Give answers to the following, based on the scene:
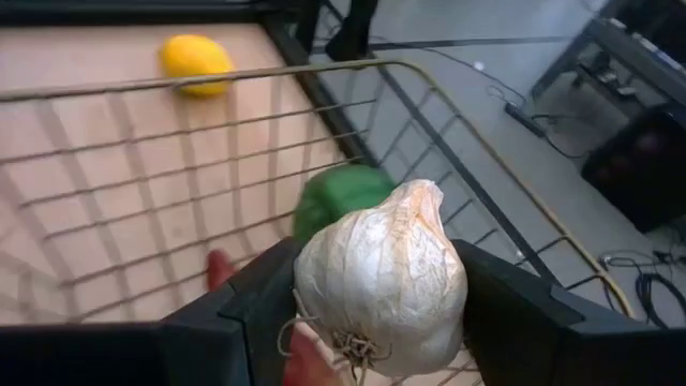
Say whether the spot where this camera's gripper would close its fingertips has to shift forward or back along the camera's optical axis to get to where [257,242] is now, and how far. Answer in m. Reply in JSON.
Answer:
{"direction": "forward", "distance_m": 0.162}

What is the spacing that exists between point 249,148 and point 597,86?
257.9 cm

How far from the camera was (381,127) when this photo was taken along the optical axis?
5.584ft

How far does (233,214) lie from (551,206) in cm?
184.2

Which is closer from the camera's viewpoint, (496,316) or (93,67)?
(496,316)

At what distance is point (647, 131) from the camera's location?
5.541ft

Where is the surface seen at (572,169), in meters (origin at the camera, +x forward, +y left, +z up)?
(1.974, -1.306, 0.140)

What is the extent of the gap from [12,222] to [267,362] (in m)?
0.26

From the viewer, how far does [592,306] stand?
0.07 meters

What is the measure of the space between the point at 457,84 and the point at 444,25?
2.501ft

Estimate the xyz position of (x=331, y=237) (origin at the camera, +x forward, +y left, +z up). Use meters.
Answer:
(0.090, 0.003, -0.011)

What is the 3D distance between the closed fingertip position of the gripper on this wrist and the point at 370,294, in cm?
3.1

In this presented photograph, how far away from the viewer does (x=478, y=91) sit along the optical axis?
219.6 cm

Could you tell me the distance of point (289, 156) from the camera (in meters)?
0.33

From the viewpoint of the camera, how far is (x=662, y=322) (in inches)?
58.21

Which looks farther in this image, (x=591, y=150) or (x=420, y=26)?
(x=420, y=26)

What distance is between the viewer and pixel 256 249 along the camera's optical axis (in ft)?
0.88

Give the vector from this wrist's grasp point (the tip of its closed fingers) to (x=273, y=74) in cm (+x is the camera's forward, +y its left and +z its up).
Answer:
(8.8, 5.1, 8.7)

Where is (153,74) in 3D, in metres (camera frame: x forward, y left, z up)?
(0.341, 0.189, 0.119)

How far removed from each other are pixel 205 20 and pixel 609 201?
222.9 cm

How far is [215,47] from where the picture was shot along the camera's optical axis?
32.5cm

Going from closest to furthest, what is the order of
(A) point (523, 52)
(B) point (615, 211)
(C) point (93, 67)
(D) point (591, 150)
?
(C) point (93, 67) → (B) point (615, 211) → (D) point (591, 150) → (A) point (523, 52)

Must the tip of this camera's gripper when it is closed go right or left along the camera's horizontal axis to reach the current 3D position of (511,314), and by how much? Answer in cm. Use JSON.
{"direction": "right", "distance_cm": 2.5}

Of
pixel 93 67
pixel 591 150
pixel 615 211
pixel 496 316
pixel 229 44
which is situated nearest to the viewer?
pixel 496 316

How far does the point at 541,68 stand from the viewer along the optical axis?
8.786ft

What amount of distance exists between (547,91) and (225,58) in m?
2.67

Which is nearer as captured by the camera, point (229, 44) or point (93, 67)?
point (93, 67)
